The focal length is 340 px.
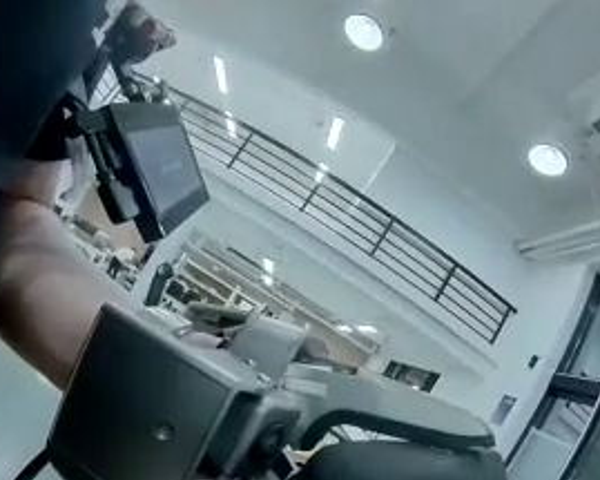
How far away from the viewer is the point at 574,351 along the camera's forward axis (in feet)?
12.475

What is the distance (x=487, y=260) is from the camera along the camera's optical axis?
5393mm

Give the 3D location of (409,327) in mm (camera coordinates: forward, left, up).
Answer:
(4932, -1691, -1266)

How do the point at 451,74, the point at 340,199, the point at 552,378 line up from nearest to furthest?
the point at 552,378, the point at 451,74, the point at 340,199

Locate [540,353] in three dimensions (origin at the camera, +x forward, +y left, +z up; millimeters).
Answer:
(3911, -3332, -1344)

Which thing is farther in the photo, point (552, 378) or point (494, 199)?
point (494, 199)

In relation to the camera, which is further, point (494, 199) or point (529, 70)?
point (494, 199)

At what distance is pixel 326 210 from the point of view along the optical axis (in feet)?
17.416

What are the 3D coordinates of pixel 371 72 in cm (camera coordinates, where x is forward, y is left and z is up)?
(535.7, -110.8, 266.1)

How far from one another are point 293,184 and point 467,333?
11.689ft

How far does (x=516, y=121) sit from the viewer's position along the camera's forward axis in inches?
176.62

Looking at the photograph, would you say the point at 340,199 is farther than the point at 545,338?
Yes

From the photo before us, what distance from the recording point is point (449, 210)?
18.440 feet

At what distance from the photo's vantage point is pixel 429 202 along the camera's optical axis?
564.7cm

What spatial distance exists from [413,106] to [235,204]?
3.193 m

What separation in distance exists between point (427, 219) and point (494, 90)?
217.0 centimetres

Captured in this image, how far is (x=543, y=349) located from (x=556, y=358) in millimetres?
220

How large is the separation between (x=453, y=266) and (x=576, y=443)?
3.071 meters

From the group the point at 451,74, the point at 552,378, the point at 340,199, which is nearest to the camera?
the point at 552,378

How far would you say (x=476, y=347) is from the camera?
4.634m

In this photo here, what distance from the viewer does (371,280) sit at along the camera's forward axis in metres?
4.902

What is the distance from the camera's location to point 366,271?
4.899m

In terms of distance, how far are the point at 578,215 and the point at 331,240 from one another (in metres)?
3.941
